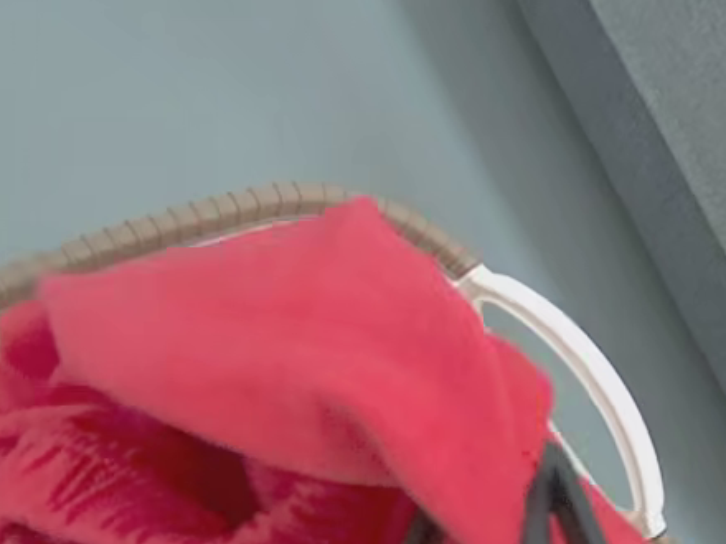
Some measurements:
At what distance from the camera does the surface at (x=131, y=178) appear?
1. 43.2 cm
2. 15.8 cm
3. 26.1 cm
1
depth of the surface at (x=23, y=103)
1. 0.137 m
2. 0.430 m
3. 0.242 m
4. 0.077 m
2
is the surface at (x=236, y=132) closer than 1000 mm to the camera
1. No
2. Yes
2
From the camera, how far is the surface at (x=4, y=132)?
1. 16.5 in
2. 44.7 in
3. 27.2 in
1
